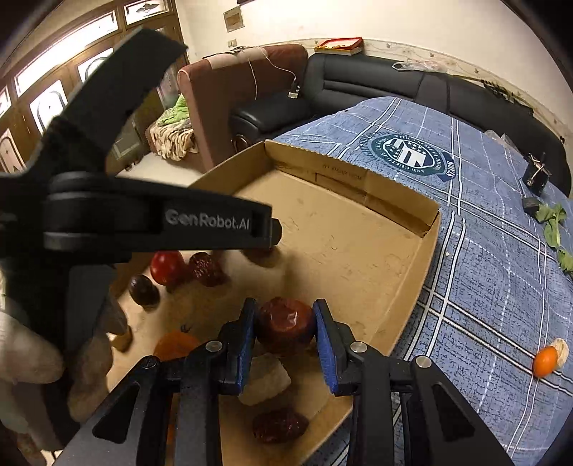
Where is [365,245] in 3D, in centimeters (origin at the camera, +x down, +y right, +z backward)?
(-0.2, 6.8, -17.3)

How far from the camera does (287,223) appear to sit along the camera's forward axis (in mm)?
196

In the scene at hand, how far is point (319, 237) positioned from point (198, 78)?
129.9 cm

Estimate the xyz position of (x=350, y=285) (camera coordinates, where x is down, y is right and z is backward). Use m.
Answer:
(0.027, 0.049, -0.153)

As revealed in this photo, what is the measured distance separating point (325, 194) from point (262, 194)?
0.07 m

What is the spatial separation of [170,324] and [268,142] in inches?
8.19

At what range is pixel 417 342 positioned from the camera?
0.12m

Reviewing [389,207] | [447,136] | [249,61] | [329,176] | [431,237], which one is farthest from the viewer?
[249,61]

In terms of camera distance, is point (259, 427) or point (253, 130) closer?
point (259, 427)

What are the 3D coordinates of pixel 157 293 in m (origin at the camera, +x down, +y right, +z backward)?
(0.039, -0.107, -0.162)

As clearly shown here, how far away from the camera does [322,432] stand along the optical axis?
0.07 m

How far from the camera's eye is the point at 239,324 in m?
0.09

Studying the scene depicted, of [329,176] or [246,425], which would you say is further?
[329,176]

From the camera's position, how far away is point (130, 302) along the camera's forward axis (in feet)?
0.53

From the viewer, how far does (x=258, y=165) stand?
241mm

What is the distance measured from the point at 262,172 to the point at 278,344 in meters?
0.20

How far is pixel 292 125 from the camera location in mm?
1183

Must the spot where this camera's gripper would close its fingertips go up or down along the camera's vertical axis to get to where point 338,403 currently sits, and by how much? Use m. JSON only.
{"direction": "down", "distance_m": 0.045}

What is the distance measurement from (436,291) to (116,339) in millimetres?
256

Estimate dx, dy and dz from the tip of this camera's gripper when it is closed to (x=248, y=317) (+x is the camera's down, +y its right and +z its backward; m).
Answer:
(-0.004, -0.017, 0.030)

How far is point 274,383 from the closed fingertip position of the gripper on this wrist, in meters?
0.05

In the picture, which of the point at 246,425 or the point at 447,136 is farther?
the point at 447,136

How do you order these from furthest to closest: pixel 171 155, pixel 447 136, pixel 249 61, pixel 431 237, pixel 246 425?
pixel 171 155
pixel 249 61
pixel 447 136
pixel 431 237
pixel 246 425

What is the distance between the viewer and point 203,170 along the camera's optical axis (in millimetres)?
1565

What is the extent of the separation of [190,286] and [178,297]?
14 millimetres

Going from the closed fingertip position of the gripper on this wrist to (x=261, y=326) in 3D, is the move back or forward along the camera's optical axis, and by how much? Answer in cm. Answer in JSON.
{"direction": "back", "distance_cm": 2.8}

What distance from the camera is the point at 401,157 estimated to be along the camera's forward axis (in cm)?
25.8
